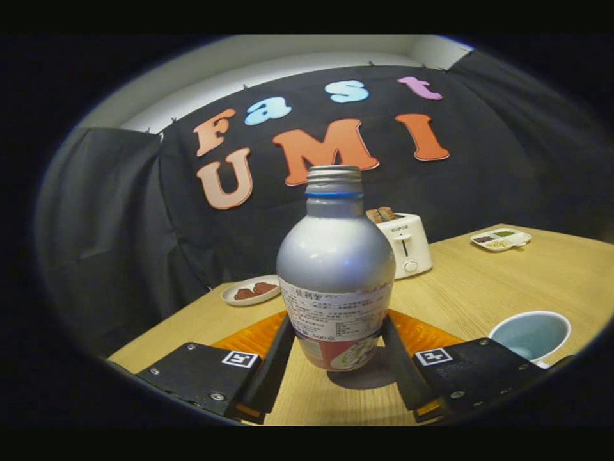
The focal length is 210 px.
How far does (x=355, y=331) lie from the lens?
0.100m

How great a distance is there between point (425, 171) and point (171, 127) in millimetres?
1212

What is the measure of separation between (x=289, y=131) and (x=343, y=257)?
0.728m

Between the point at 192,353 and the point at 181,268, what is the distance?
970 millimetres

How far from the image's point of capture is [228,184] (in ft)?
2.539

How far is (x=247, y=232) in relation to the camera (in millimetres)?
796

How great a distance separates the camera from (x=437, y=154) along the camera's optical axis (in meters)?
0.575

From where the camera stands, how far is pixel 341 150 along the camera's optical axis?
649 mm

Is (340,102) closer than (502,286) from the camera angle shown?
No

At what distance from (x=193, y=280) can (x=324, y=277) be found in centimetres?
100.2

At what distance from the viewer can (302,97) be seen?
25.22 inches

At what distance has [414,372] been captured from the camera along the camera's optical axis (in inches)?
2.19

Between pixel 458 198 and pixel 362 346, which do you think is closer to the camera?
pixel 362 346

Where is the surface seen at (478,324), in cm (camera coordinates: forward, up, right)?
(17.1, -13.6, 21.3)

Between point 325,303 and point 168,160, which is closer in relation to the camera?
point 325,303

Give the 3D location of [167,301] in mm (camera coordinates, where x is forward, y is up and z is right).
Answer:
(776, -369, -670)

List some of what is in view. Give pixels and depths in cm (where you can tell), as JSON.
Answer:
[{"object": "bottle", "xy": [336, 274], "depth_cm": 8.9}, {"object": "white toaster", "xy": [410, 242], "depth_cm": 37.7}, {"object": "small plate", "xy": [250, 292]}, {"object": "table", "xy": [491, 282], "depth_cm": 24.2}, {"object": "cup", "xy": [530, 335]}, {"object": "orange coaster", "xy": [421, 333], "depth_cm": 9.0}]

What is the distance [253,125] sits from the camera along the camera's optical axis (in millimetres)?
704
